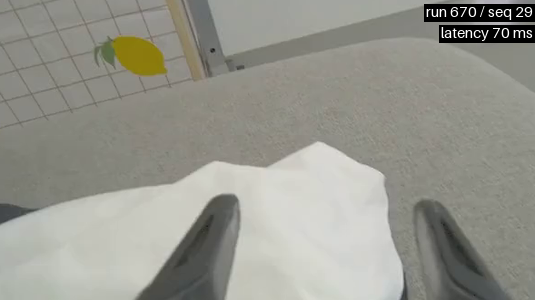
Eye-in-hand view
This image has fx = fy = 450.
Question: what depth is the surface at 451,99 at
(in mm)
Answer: 341mm

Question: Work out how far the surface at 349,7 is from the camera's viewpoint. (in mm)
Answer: 1147mm

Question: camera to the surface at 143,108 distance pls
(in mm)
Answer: 409mm

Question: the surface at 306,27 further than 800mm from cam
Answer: yes

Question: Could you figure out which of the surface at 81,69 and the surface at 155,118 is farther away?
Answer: the surface at 81,69

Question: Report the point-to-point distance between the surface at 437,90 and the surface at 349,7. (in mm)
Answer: 857mm

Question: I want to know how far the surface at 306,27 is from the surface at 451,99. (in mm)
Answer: 857mm

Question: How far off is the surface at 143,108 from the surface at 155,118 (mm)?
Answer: 27mm

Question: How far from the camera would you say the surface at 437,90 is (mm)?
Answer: 353mm

